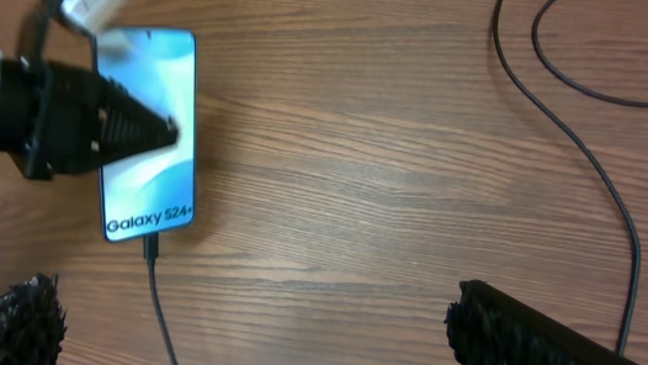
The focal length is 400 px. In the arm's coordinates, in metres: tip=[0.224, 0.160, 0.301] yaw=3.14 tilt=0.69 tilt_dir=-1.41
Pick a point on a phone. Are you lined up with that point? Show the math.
Phone: pixel (162, 179)
Where the gripper would land, going straight down: (307, 265)
Gap right in the picture ≈ -0.112 m
Gap up in the picture ≈ 0.068 m
Picture right, in the arm's axes = (cos(yaw), sin(yaw)) = (cos(3.14), sin(3.14)) = (-1.000, 0.002)
Picture up, in the arm's axes = (-sin(yaw), cos(yaw)) = (-0.002, -1.000)
Move = gap right × picture right + gap up × picture up = -0.112 × (-1.000, 0.002) + 0.068 × (-0.002, -1.000) = (0.112, -0.068) m
Target = tip + move = (0.224, 0.160) + (0.112, -0.068) = (0.336, 0.092) m
Length of the move = √(0.112² + (-0.068)²) = 0.131 m
Lined up (within 0.02 m)? 0.131 ≥ 0.02, so no
